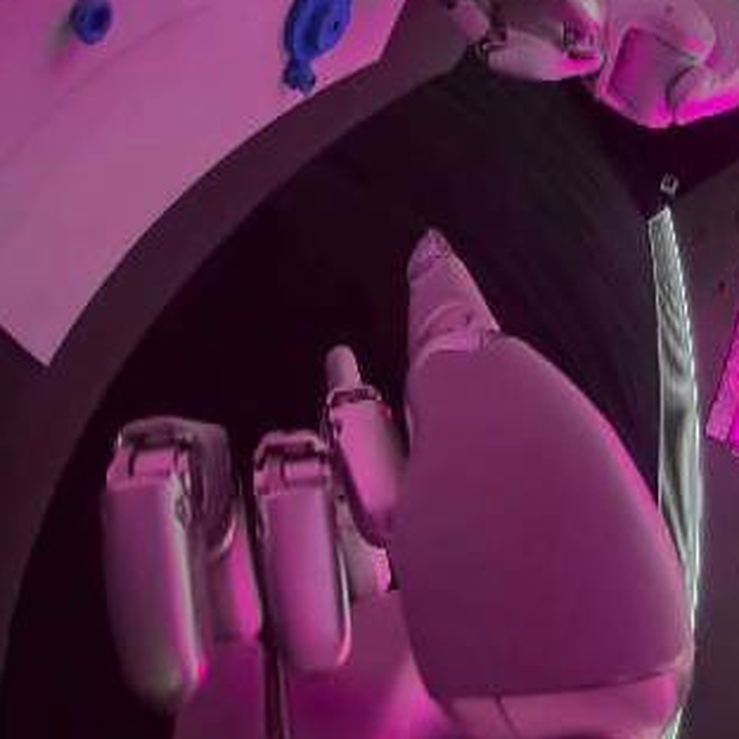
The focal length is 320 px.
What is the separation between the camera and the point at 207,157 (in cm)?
20.9

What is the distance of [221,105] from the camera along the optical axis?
0.18 metres

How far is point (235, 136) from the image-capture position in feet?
0.73

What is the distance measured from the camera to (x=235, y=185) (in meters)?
0.28

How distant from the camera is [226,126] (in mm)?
204

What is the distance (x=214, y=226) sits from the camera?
0.29m

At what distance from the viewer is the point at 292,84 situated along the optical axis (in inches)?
8.63
